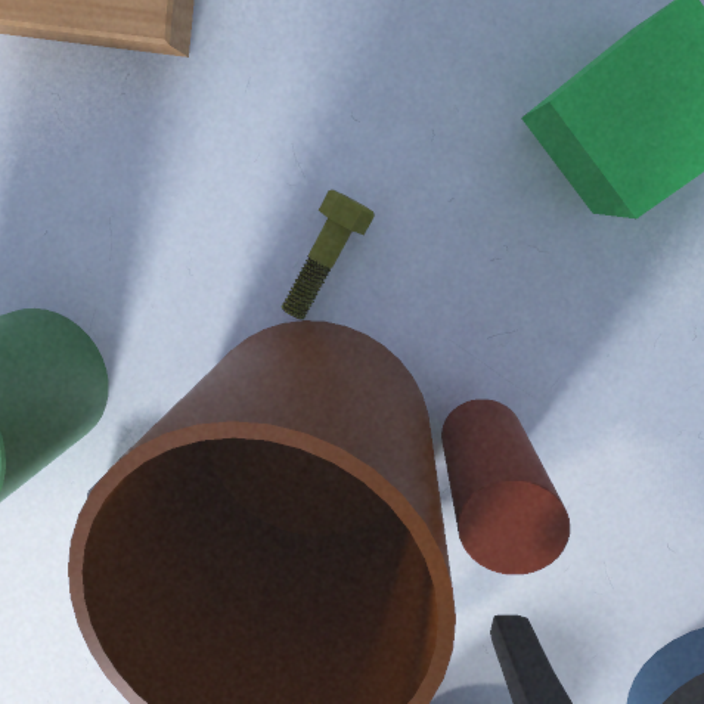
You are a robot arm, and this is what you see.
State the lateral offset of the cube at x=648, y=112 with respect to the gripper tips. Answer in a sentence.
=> I need to move sideways to line up with the cube at x=648, y=112, and the move is 3.4 in to the right.
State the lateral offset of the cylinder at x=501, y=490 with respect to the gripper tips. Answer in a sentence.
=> I need to move sideways to line up with the cylinder at x=501, y=490, and the move is 2.2 in to the right.
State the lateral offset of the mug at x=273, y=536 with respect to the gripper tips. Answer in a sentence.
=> I need to move sideways to line up with the mug at x=273, y=536, and the move is 0.3 in to the right.
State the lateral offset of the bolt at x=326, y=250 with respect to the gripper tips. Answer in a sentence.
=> I need to move sideways to line up with the bolt at x=326, y=250, and the move is 0.9 in to the right.
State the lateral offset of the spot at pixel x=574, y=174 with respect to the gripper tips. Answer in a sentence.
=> I need to move sideways to line up with the spot at pixel x=574, y=174, and the move is 3.2 in to the right.
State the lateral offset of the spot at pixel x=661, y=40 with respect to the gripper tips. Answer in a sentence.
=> I need to move sideways to line up with the spot at pixel x=661, y=40, and the move is 3.4 in to the right.
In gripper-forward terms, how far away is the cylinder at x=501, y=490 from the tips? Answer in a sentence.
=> The forward offset of the cylinder at x=501, y=490 from the gripper's fingertips along the tool axis is 0.6 in.
